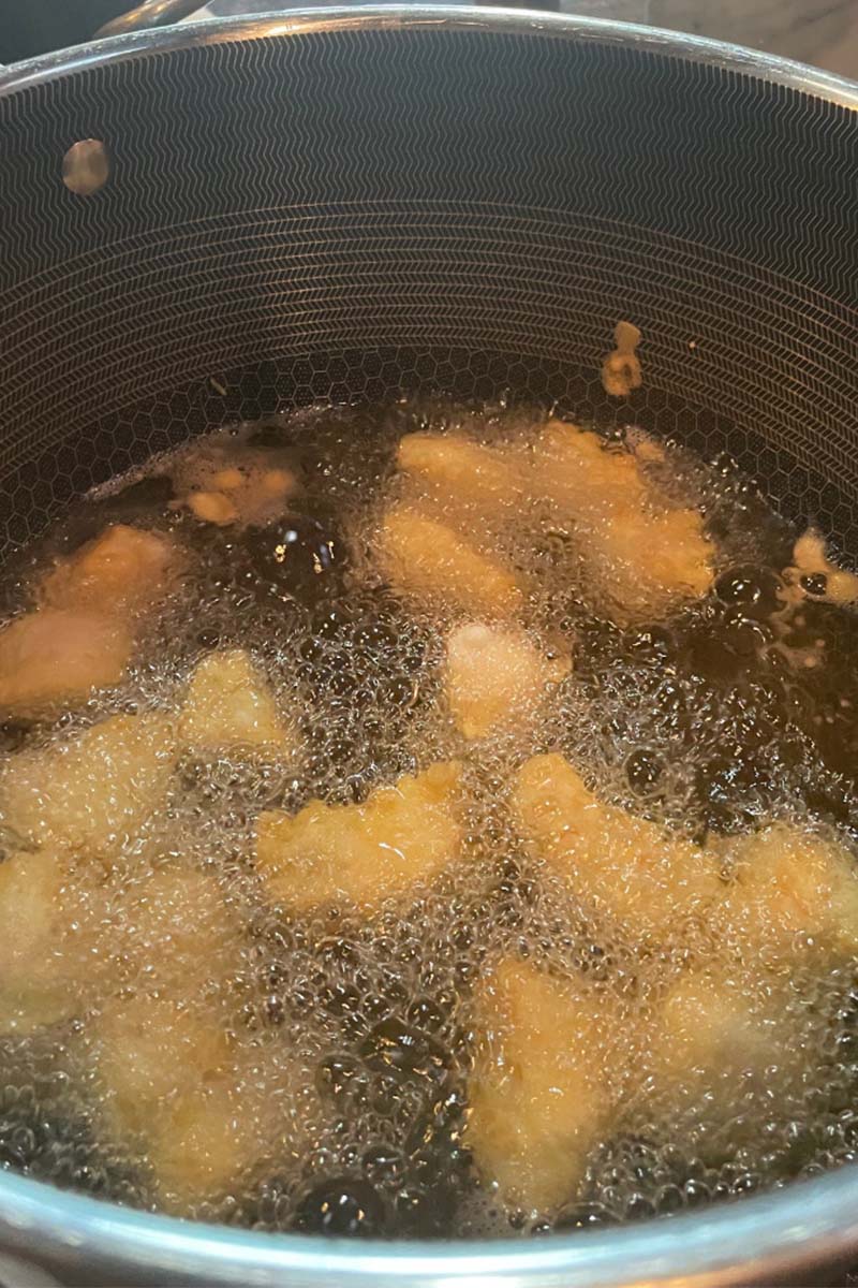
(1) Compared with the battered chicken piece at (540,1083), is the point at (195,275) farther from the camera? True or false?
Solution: true
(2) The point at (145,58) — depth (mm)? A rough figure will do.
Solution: 436
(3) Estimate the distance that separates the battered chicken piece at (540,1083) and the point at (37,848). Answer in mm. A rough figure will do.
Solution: 142
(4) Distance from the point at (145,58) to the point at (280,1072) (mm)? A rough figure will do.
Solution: 274
